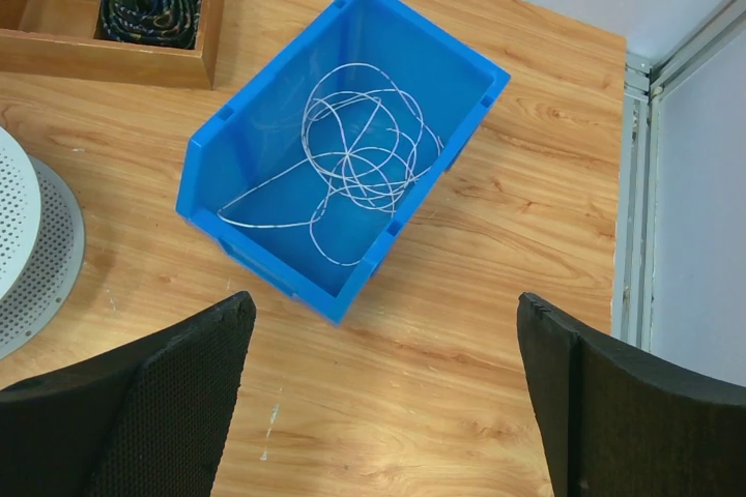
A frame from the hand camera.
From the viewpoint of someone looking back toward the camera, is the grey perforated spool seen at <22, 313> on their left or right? right
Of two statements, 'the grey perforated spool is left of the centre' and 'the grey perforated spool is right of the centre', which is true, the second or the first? the first
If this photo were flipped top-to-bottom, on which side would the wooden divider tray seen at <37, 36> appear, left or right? left
